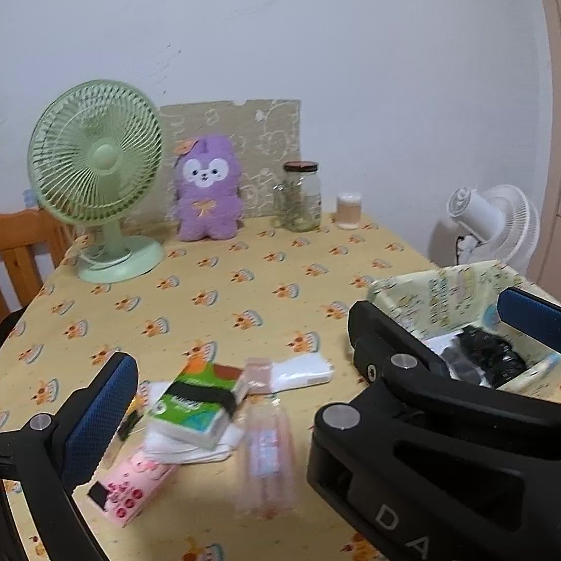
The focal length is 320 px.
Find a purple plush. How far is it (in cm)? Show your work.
Position in the image: (206, 187)
Edges: (176, 190), (238, 186)
Size in pixels = sqrt((238 - 176)^2 + (190 - 186)^2) = 62 px
Real size ≈ 12.9 cm
Depth = focal length * real size / size in pixels = 320 * 12.9 / 62 = 66.6 cm
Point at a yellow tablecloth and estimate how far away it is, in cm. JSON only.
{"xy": [203, 299], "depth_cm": 45.0}
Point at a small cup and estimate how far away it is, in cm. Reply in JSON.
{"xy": [348, 210], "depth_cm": 66.5}
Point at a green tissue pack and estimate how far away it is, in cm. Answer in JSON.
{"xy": [199, 402], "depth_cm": 22.3}
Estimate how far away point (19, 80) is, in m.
0.487
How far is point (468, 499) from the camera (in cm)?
3.7
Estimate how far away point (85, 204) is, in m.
0.402
